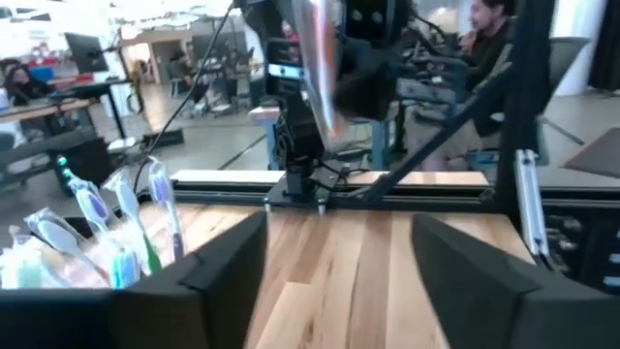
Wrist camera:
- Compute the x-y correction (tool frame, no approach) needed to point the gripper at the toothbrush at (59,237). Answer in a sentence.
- The sideways and vertical offset from the gripper's axis to the toothbrush at (59,237) is 21.7 cm left and 7.8 cm down.
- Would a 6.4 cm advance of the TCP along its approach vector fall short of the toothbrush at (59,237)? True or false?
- True
